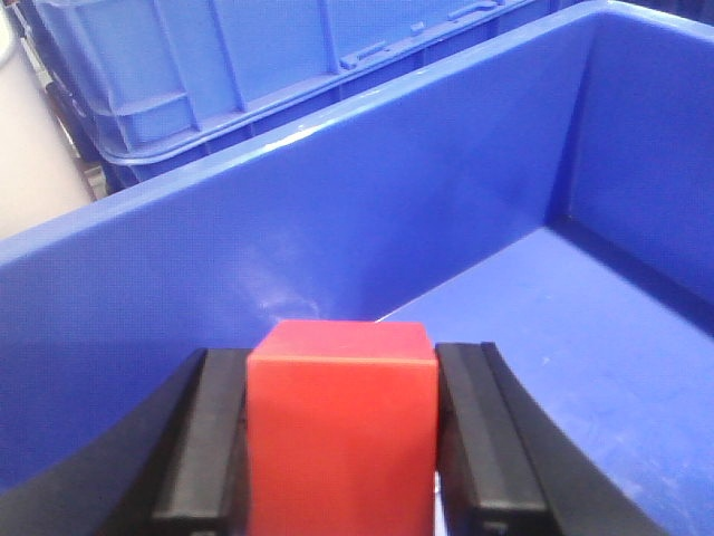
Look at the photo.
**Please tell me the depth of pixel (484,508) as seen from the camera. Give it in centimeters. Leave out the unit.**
7

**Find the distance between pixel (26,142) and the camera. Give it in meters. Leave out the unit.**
0.28

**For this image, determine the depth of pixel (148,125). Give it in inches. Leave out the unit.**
12

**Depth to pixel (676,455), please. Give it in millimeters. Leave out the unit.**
306

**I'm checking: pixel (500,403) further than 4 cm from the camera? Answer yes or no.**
yes

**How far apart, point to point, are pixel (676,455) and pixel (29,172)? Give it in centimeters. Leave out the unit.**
38

